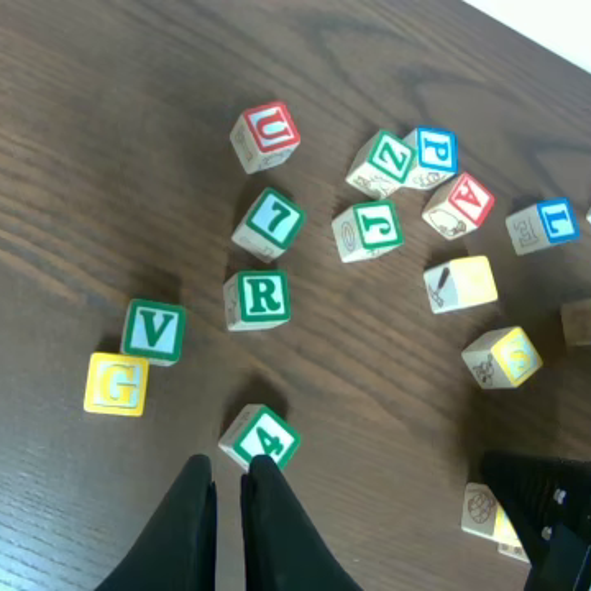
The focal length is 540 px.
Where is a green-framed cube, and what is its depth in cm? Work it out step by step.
Position in the image: (153, 325)
Edge pixels: (149, 360), (159, 302)
Apparent span = sqrt((159 - 149)^2 + (360 - 302)^2) = 59 px
Real span: about 3.2 cm
Distance = focal length * real span / apparent span = 540 * 3.2 / 59 = 29.3 cm
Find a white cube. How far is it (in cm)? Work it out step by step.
Position in the image: (263, 137)
Edge pixels: (234, 149), (293, 123)
Apparent span = sqrt((293 - 234)^2 + (149 - 123)^2) = 64 px
Real span: about 4.0 cm
Distance = focal length * real span / apparent span = 540 * 4.0 / 64 = 33.8 cm
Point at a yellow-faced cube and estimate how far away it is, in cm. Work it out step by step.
Position in the image: (117, 376)
Edge pixels: (112, 415), (120, 354)
Apparent span = sqrt((120 - 112)^2 + (415 - 354)^2) = 62 px
Real span: about 3.1 cm
Distance = focal length * real span / apparent span = 540 * 3.1 / 62 = 27.0 cm
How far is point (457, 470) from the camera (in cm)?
34.9
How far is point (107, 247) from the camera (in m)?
0.320
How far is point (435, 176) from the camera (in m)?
0.367
